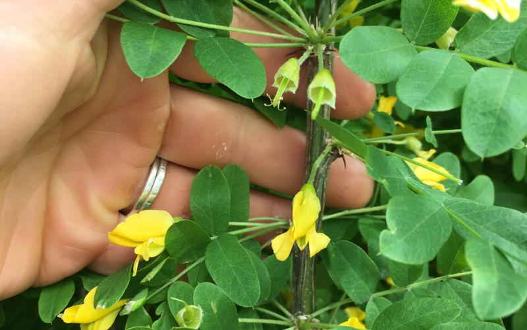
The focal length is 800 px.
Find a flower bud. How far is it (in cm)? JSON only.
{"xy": [286, 80], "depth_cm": 24.3}
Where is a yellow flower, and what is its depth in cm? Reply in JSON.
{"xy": [302, 226], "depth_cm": 24.5}
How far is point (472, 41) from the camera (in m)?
0.230
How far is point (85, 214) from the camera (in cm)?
30.5
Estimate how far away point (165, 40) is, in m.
0.229
